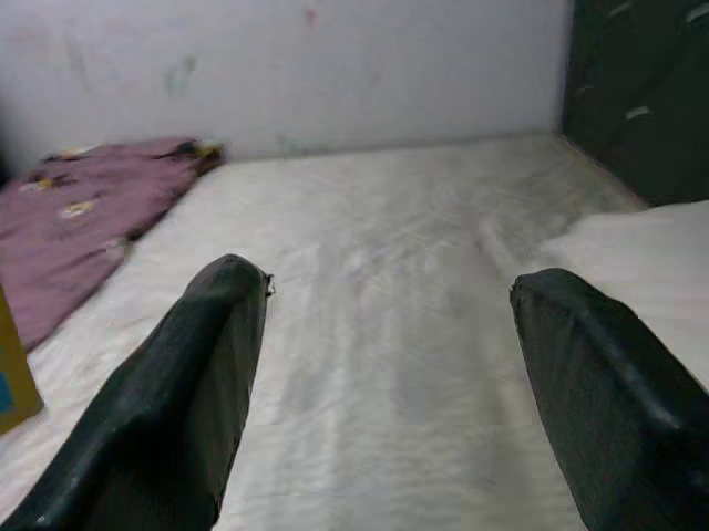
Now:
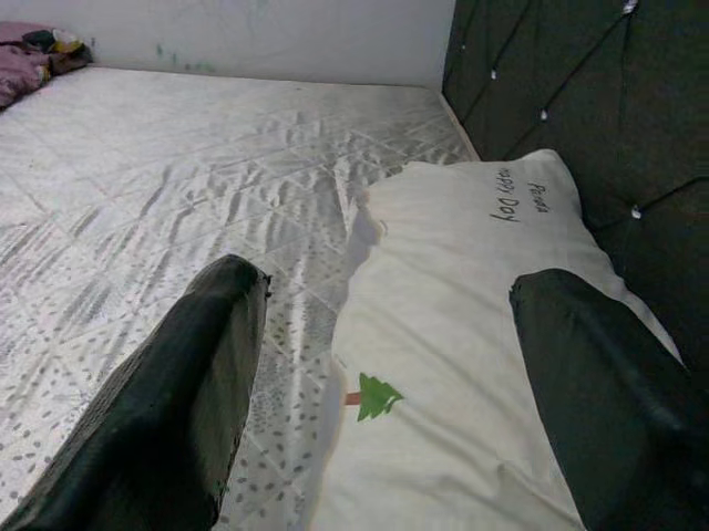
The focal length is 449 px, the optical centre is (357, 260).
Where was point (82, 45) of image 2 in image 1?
[218, 148]
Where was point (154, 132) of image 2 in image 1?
[299, 215]
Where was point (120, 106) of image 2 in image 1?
[260, 195]
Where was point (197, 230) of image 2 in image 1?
[374, 307]
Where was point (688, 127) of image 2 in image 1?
out of view
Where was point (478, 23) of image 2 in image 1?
[605, 62]
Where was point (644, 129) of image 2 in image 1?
out of view
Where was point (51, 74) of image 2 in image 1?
[197, 176]
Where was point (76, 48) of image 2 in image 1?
[212, 150]
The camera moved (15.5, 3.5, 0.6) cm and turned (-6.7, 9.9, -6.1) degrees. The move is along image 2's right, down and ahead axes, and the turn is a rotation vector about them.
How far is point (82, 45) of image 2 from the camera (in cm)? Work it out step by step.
Match in image 1: (218, 148)
Lens distortion: small
Corrected for the turn = (218, 148) rotated by (6.7, -9.9, 6.1) degrees = (137, 59)
Parallax in x = 137 - 82 = 55 px
Pixels from centre = 137 - 357 = -220 px
Depth = (focal length * move right - pixels from centre * move ahead) / parallax = (449 * 15.5 - (-220) * 0.6) / 55 = (6959.5 - (-132)) / 55 = 7091.5 / 55 = 128.9 cm
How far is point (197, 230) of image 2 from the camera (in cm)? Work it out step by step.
Match in image 1: (374, 307)
Lens distortion: small
Corrected for the turn = (374, 307) rotated by (6.7, -9.9, 6.1) degrees = (294, 252)
Parallax in x = 294 - 197 = 97 px
Pixels from centre = 294 - 357 = -63 px
Depth = (focal length * move right - pixels from centre * move ahead) / parallax = (449 * 15.5 - (-63) * 0.6) / 97 = (6959.5 - (-37.8)) / 97 = 6997.3 / 97 = 72.1 cm
